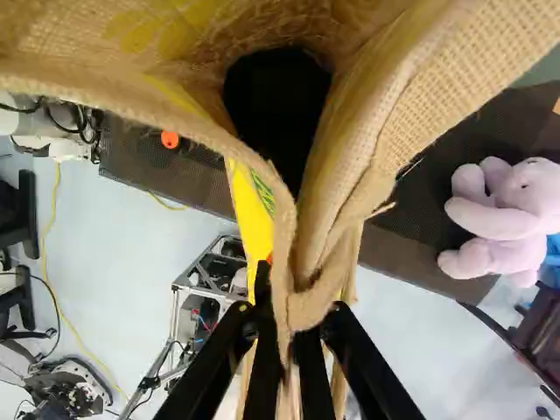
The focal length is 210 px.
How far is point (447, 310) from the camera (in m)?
1.38
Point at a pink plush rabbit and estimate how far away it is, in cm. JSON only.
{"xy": [512, 220], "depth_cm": 34.4}
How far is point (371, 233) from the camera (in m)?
0.54
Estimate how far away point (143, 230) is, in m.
1.25
